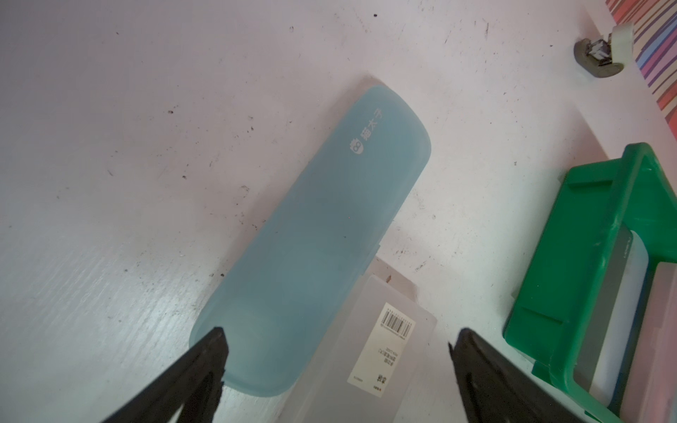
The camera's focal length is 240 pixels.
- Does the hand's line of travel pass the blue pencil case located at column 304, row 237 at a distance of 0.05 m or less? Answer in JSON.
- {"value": true}
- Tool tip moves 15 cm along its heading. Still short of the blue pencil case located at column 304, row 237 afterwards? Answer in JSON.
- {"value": false}
